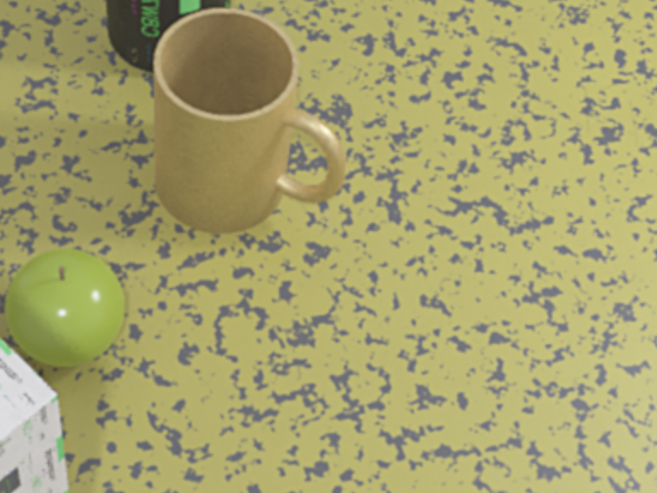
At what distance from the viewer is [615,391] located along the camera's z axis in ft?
2.714

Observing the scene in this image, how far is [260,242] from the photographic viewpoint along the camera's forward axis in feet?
2.812

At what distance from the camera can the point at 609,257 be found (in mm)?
873

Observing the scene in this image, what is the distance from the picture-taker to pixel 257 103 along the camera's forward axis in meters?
0.865

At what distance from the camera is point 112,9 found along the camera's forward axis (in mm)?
887

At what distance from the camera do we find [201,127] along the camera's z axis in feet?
2.553

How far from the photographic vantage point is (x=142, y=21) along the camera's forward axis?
872mm
